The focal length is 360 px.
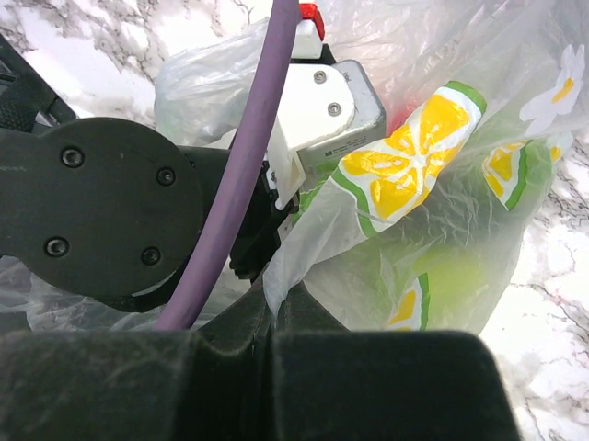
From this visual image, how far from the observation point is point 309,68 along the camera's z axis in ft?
0.517

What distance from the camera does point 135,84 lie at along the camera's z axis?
15.40 inches

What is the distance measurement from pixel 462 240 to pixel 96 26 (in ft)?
1.464

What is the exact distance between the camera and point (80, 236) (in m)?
0.107

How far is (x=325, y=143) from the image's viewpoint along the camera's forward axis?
0.155 meters

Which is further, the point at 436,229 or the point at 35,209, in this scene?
the point at 436,229

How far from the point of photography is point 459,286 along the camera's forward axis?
0.302 meters

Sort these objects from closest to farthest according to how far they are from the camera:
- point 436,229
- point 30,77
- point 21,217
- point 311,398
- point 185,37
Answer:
1. point 311,398
2. point 21,217
3. point 436,229
4. point 185,37
5. point 30,77

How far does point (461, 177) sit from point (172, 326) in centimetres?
27.6

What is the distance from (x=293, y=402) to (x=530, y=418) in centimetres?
37.9

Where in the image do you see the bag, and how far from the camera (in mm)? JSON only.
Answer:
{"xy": [442, 211], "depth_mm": 300}

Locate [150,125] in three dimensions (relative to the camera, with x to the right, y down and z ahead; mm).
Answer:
(-159, -105, 389)

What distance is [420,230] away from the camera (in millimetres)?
298

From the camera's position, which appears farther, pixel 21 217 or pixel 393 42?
pixel 393 42

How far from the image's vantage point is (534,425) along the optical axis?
0.309m

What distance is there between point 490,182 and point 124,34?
15.91 inches

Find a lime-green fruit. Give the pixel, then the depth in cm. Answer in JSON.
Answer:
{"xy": [465, 276], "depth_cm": 30.3}

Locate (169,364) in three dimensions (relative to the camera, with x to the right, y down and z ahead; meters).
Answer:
(-0.012, 0.013, 0.033)

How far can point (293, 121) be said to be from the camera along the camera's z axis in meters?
0.153
